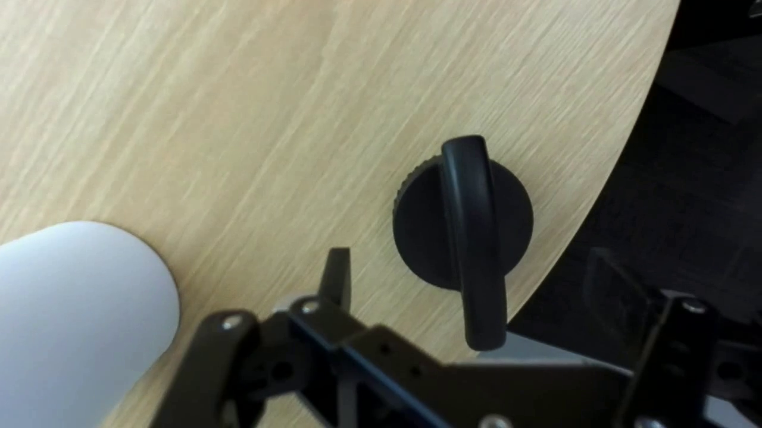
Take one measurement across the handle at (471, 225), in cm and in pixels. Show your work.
Real size: about 8.8 cm
Opposite edges: (461, 137), (487, 349)
Apparent size = sqrt((487 - 461)^2 + (349 - 137)^2) = 214 px
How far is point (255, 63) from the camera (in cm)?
21.0
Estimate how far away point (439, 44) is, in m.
0.208
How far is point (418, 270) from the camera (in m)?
0.213
